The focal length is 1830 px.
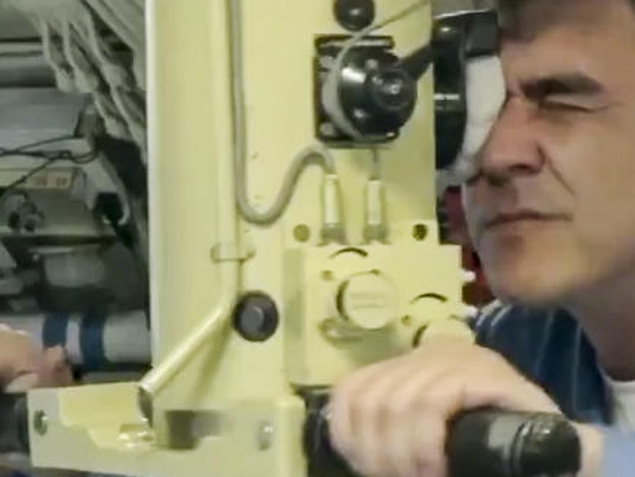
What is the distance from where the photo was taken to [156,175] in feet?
4.97

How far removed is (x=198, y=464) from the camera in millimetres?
1403

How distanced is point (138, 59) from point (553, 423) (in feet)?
9.72

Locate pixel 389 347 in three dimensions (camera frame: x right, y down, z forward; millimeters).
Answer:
(54, 82, 1383)

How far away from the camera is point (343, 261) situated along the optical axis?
1.37m

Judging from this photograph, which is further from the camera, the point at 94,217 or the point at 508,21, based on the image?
the point at 94,217

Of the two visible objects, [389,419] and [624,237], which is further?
[624,237]

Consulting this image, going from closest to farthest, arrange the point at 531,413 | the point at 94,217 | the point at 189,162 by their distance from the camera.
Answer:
the point at 531,413 → the point at 189,162 → the point at 94,217

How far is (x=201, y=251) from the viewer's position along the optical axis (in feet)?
4.68

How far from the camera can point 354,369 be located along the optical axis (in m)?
1.38

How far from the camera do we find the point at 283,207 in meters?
1.39

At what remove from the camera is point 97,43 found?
4071mm

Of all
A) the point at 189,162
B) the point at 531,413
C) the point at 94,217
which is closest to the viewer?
the point at 531,413

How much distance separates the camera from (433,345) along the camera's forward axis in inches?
52.4

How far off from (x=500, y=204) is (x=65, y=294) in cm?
325

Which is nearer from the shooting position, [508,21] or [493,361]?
[493,361]

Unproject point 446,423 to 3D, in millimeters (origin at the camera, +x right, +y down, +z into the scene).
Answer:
(87, 125, 1231)

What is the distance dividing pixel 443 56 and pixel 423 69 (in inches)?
2.2

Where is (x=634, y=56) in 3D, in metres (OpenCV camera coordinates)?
(0.31, -0.18, 1.80)

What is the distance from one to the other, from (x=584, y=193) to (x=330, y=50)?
1.29ft

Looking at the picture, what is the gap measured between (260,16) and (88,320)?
128 inches

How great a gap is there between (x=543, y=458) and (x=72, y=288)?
3.71 m

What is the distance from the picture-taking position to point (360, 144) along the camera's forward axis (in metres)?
1.41
